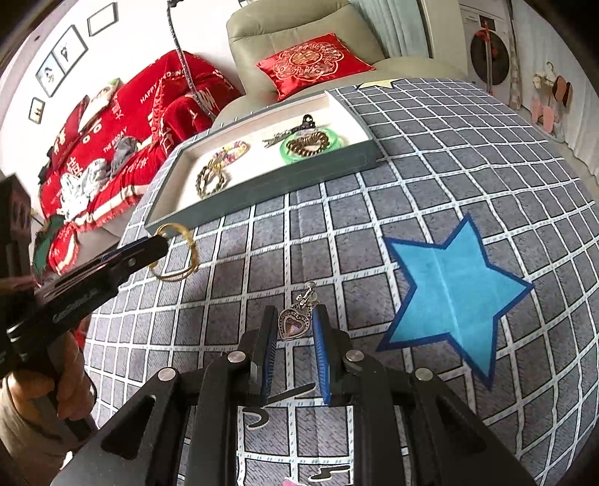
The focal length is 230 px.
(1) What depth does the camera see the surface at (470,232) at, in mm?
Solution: around 147mm
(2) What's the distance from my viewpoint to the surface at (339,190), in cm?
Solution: around 21.8cm
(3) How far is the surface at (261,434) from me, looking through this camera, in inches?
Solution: around 4.8in
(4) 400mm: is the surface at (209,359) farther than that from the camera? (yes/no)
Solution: no
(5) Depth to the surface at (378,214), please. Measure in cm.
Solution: around 18.7cm
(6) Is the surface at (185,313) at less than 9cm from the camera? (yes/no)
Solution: no
